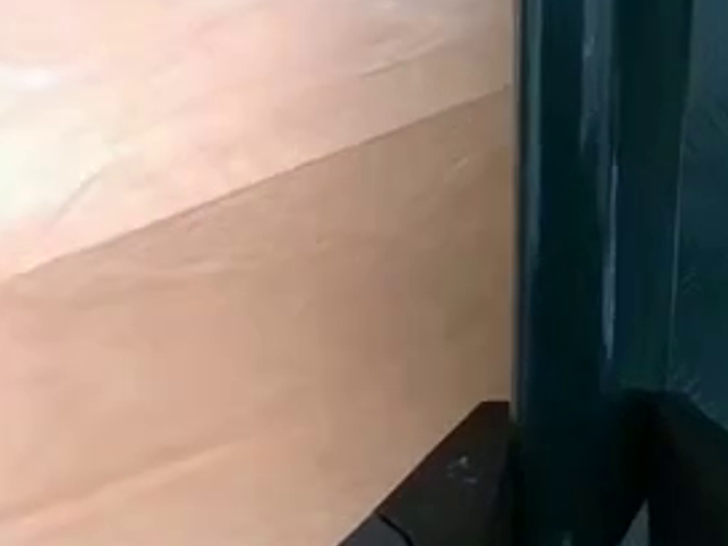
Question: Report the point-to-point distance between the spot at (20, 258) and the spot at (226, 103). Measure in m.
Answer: 0.031 metres

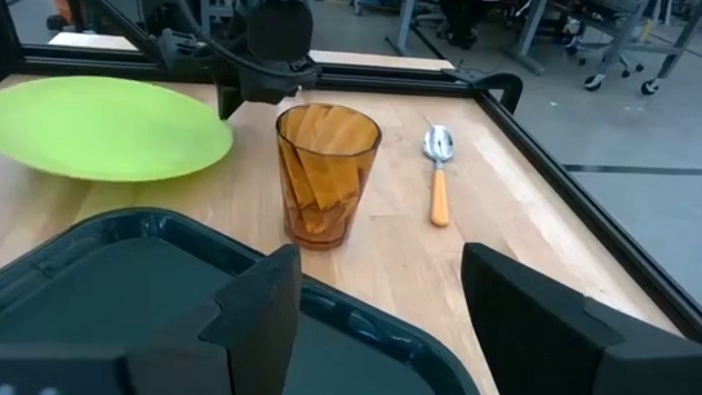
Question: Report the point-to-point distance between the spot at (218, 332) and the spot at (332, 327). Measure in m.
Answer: 0.265 metres

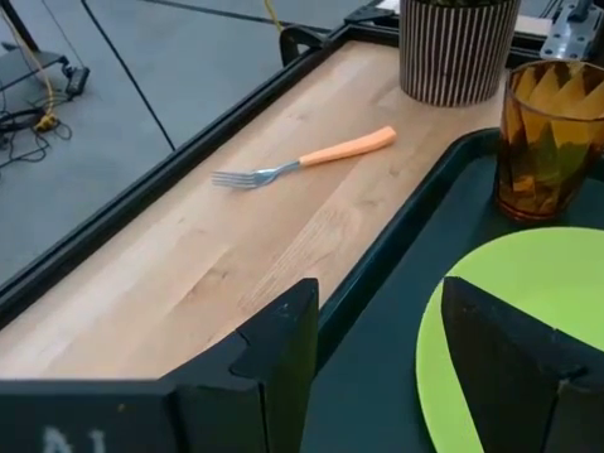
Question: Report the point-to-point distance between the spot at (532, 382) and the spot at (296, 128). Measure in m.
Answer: 0.469 metres

